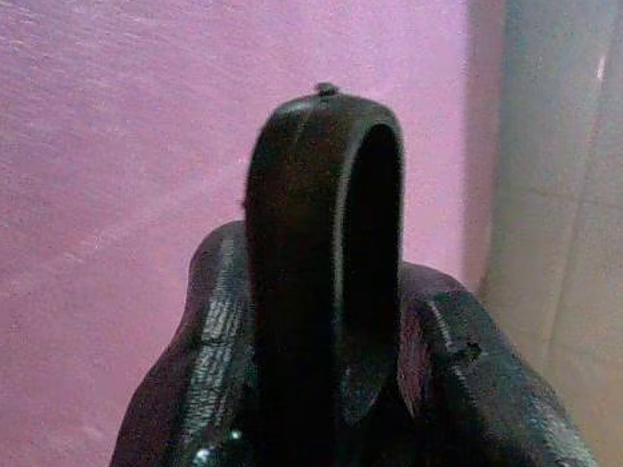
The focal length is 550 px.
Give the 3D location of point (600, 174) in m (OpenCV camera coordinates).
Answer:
(0.316, -0.064, 0.596)

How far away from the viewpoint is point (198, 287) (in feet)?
0.23

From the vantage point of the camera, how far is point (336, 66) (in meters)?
0.27

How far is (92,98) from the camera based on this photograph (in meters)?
0.17

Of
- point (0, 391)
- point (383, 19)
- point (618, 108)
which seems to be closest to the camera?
point (0, 391)

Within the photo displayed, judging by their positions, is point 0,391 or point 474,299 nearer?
point 474,299

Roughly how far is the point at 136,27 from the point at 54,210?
0.07m

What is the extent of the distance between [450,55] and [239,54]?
0.23 m

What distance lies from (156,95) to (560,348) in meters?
0.70

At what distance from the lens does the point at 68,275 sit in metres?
0.17

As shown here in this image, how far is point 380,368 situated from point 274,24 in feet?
0.62

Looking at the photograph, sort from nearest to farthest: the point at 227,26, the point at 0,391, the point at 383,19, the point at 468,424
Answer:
the point at 468,424 → the point at 0,391 → the point at 227,26 → the point at 383,19

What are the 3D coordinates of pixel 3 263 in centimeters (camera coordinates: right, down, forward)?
(-9.1, 0.9, 15.3)

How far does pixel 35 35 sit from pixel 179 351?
0.419 ft

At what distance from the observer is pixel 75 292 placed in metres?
0.17

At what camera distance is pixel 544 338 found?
2.396 feet

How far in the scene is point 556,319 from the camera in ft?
2.32

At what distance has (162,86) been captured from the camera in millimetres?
187

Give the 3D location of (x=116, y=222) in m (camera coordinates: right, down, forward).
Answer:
(-0.067, -0.004, 0.182)

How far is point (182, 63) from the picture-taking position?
0.629 ft

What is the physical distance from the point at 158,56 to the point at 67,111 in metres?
0.04

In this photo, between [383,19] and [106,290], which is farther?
[383,19]
